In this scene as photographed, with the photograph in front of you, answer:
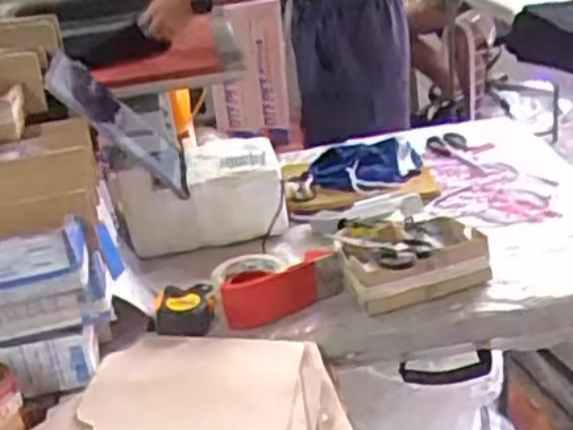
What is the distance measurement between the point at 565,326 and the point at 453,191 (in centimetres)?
36.2

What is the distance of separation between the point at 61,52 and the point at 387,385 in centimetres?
74.5

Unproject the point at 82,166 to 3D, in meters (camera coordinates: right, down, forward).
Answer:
(-0.247, -0.058, 0.962)

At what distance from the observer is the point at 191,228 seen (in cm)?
126.5

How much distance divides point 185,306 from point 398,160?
528mm

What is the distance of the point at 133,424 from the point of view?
33.23 inches

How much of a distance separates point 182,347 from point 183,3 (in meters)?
0.83

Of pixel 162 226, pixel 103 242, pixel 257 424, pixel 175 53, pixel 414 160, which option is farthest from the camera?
pixel 175 53

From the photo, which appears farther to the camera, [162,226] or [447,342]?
[162,226]

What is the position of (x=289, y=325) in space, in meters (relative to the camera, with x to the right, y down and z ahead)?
(0.003, 0.141, 1.012)

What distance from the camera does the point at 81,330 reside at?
0.91 metres

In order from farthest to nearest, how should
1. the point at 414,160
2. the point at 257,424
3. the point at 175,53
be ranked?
the point at 175,53 > the point at 414,160 > the point at 257,424

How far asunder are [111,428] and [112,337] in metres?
0.19

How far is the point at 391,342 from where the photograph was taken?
39.46 inches

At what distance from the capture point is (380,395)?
4.455ft

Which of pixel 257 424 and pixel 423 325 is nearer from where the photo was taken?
pixel 257 424

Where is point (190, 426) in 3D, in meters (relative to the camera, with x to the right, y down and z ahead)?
(-0.100, 0.219, 0.819)

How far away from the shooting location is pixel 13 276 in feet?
2.60

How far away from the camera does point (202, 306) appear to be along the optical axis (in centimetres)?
101.7

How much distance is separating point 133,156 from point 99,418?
1.397 feet

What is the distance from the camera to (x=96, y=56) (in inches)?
62.67

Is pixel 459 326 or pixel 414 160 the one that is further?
pixel 414 160

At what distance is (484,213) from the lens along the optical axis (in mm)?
1264
